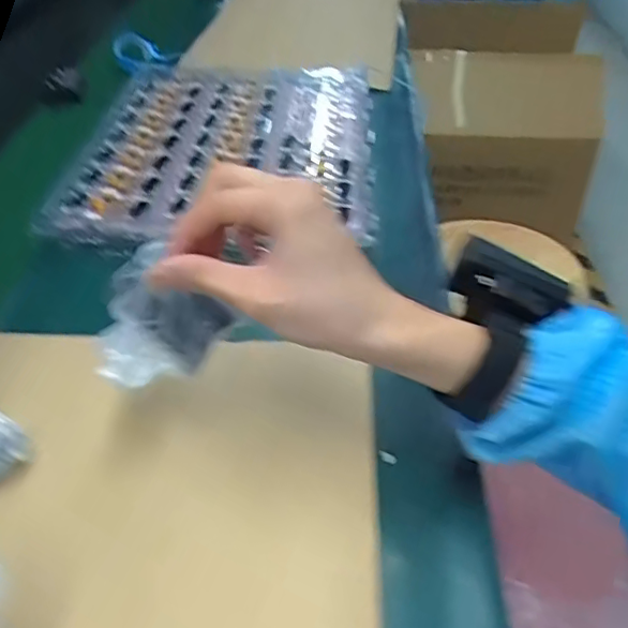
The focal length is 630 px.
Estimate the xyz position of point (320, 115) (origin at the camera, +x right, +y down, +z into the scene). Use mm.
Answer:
(8, -231, 728)

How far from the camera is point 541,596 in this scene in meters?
0.625

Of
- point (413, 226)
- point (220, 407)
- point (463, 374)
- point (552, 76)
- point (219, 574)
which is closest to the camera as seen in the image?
point (463, 374)

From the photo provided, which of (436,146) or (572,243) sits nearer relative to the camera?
(436,146)

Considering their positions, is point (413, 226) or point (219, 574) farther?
point (413, 226)

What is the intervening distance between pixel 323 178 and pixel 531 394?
0.366 m

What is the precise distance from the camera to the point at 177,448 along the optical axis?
41.7 centimetres

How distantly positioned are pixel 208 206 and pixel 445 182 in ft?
3.640

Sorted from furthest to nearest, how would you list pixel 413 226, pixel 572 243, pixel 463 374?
pixel 572 243 → pixel 413 226 → pixel 463 374

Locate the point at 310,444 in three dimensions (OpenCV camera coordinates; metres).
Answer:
(-0.003, 0.087, 0.418)

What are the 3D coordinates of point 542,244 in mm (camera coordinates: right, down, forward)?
(406, -123, 1112)

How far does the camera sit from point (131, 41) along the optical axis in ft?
2.925

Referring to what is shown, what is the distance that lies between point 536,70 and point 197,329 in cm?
102.4

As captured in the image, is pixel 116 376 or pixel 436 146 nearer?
pixel 116 376

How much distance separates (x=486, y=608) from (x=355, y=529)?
0.092 m

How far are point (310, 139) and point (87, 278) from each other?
0.923 feet

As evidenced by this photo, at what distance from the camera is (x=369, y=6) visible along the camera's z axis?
116.7 cm

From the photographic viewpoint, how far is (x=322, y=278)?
32.3 centimetres

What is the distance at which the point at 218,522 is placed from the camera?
39.2 centimetres

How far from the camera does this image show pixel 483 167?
130.8cm

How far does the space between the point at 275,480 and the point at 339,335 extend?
13.4cm

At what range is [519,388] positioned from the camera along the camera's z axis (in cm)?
33.5

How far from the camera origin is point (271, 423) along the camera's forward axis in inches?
16.97
